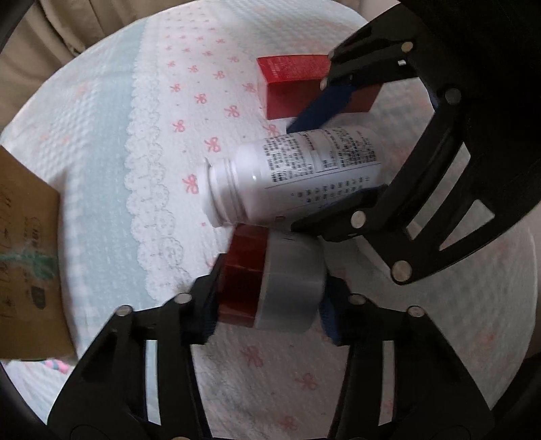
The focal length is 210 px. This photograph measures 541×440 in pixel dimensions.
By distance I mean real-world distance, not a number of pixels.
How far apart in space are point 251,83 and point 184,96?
6.9 cm

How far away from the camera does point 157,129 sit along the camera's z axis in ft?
0.52

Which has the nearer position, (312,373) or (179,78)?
(312,373)

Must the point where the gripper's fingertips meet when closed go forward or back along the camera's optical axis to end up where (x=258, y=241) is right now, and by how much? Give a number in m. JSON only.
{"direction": "back", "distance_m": 0.036}

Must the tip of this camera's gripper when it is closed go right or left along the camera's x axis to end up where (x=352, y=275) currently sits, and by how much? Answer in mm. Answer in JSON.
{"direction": "right", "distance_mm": 52}

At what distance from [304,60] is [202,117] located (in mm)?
98

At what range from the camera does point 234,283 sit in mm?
85

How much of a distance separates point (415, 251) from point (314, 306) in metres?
0.05

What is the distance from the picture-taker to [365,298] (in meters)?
0.08

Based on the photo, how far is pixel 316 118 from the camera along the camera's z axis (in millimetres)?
115

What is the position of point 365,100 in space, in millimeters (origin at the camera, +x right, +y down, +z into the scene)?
(86, -101, 154)

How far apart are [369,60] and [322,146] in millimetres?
51

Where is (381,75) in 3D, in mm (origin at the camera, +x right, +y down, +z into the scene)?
(53, -66, 73)

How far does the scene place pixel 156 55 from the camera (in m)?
0.22

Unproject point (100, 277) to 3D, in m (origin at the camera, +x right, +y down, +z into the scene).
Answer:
(-0.127, 0.048, 0.111)

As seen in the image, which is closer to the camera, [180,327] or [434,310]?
[180,327]

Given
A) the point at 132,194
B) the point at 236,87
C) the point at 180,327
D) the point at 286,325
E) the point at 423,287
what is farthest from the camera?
the point at 236,87

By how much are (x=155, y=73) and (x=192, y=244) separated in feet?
0.77

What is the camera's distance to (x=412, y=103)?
0.18m

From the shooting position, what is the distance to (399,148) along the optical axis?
0.513 feet

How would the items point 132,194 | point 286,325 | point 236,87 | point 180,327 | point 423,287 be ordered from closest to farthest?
point 180,327 → point 286,325 → point 423,287 → point 132,194 → point 236,87

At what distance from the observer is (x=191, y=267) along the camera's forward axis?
11.9 centimetres

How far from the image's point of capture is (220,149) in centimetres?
15.0

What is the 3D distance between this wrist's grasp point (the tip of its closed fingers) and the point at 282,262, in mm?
45

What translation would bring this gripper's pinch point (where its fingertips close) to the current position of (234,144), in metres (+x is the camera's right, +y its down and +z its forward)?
(-0.027, -0.087, 0.021)

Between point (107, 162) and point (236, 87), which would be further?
point (236, 87)

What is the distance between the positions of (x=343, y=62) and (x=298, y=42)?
219mm
